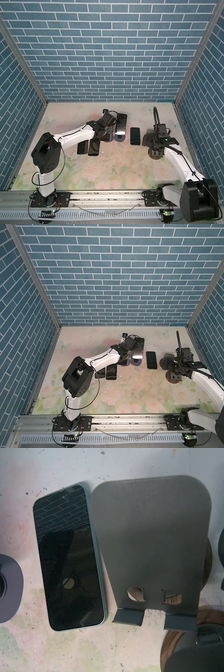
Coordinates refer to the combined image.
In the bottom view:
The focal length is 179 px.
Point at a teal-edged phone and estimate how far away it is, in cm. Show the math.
Pixel: (69, 558)
Edge pixels: (59, 490), (80, 628)
Size in the image = √((80 - 59)² + (628 - 490)²) = 140 px
Real size ≈ 14.8 cm
Distance from the camera = focal length · real size / size in the image = 179 · 14.8 / 140 = 18.9 cm
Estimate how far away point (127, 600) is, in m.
0.151
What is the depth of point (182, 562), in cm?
11.4
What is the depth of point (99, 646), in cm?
20.0
